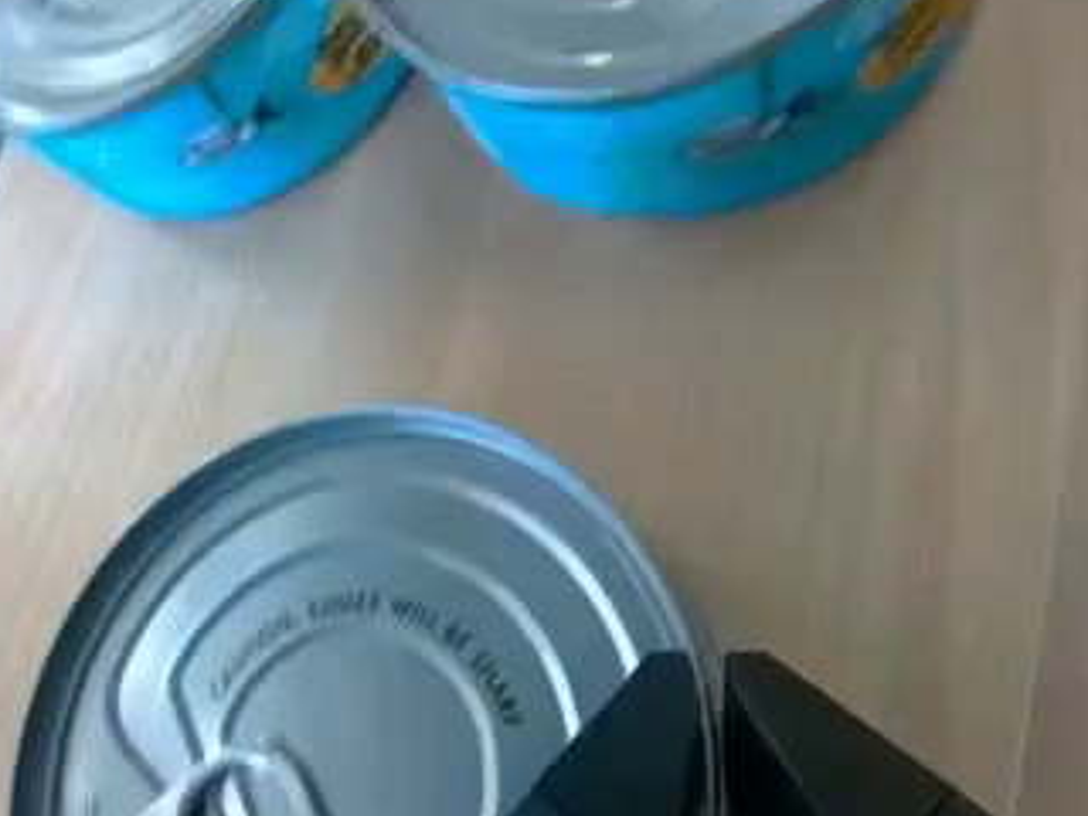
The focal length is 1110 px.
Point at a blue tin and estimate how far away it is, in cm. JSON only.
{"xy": [705, 147], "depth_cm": 13.9}
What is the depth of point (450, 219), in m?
0.165
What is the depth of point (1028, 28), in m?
0.143
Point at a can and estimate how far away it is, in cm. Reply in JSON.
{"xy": [141, 32], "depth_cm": 15.0}
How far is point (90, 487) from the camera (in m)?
0.175
